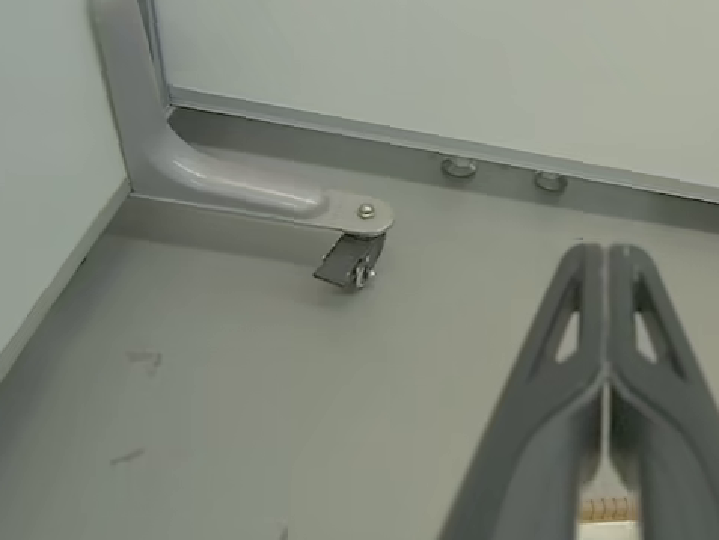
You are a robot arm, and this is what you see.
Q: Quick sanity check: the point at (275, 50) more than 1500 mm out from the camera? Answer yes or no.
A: no
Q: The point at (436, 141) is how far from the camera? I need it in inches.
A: 29 in
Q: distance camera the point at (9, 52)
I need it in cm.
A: 48 cm
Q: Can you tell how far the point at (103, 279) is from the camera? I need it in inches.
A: 28 in
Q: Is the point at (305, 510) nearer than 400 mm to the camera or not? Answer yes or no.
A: no
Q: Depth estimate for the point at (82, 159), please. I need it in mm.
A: 592 mm
